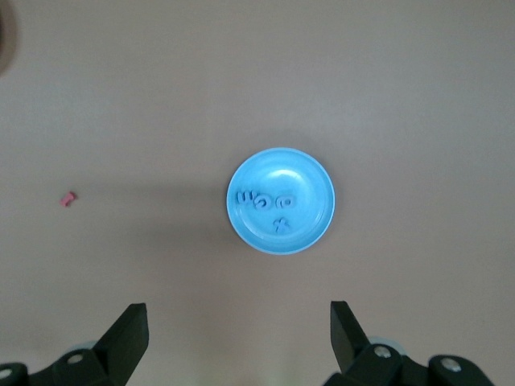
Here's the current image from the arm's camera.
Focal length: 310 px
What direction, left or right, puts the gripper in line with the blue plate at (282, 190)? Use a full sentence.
The lateral correction needed for the blue plate at (282, 190) is to the right.

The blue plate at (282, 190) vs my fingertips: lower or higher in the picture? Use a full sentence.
In the picture, the blue plate at (282, 190) appears higher than the fingertips.

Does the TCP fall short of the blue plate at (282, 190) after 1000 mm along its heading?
nope

